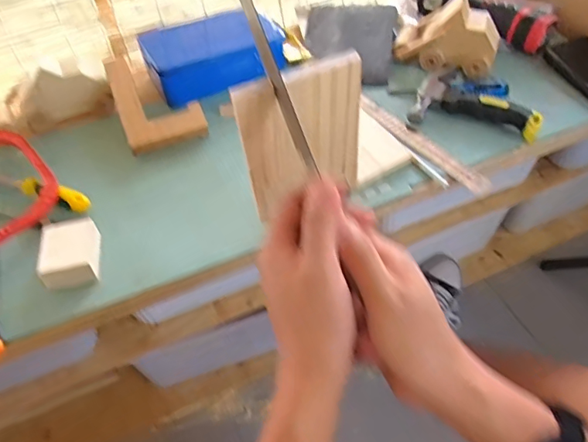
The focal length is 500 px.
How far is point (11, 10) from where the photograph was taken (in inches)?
26.63

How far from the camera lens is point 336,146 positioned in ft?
1.422

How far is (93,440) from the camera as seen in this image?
36.24 inches

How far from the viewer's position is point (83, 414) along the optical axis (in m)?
0.930

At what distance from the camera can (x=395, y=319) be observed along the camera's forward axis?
30.7cm

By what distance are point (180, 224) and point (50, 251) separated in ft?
0.439

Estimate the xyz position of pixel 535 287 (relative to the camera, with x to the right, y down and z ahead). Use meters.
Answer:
(0.513, 0.142, 1.078)

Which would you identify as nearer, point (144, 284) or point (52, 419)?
point (144, 284)

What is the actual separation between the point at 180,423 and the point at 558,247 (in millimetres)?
863

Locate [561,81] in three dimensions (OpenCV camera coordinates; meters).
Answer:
(0.365, -0.190, 0.690)

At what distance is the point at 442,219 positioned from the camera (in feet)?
2.992

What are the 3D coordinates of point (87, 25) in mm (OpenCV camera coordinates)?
(-302, -285, 734)

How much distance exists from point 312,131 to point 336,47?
0.386m

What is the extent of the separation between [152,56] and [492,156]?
0.508 metres

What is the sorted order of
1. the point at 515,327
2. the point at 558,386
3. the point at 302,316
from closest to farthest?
1. the point at 302,316
2. the point at 558,386
3. the point at 515,327

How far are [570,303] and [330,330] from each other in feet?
3.086

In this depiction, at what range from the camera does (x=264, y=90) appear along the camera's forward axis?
364 mm

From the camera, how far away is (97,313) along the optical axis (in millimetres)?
505

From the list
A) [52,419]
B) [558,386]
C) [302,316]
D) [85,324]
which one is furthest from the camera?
[52,419]

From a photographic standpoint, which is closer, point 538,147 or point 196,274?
point 196,274

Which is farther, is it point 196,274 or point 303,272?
point 196,274

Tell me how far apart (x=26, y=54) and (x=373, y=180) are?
1.743ft

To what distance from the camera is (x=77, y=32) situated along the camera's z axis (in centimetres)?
73.3
